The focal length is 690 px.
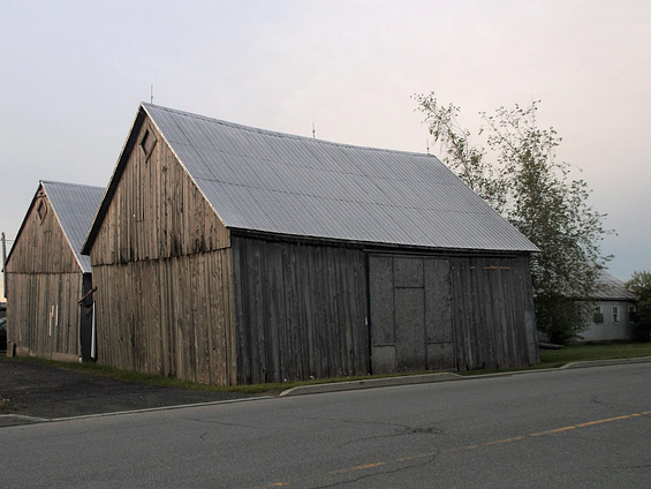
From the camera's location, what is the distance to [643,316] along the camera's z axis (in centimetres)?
4846

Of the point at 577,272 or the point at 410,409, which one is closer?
the point at 410,409

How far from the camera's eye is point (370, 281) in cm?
2077

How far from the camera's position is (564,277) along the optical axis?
109ft

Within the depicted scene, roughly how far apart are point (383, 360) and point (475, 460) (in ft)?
44.3

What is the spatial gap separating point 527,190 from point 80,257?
21.4 m

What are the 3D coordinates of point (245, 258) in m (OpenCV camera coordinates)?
(-2.06, 0.37, 17.71)

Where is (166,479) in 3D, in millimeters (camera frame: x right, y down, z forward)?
(-1520, 2240, 6534)

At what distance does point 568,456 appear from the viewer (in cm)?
765

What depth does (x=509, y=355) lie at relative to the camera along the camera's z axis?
80.9 feet

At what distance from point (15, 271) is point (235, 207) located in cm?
2067

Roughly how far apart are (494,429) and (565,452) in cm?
139

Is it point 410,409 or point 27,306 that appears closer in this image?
point 410,409

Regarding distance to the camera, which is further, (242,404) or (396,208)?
(396,208)

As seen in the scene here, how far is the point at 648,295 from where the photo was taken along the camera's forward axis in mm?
48523

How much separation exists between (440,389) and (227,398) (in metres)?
4.61

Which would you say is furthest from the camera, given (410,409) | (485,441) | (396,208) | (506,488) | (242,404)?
(396,208)

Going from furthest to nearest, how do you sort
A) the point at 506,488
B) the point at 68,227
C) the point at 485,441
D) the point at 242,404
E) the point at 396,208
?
the point at 68,227 > the point at 396,208 > the point at 242,404 > the point at 485,441 > the point at 506,488

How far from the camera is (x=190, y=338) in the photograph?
19158mm

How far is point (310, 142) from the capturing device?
26403 millimetres

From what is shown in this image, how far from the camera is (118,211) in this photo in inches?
923

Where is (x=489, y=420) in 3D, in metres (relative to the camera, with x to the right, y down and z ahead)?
(2.35, 2.52, 9.91)

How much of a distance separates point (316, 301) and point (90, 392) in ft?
21.2
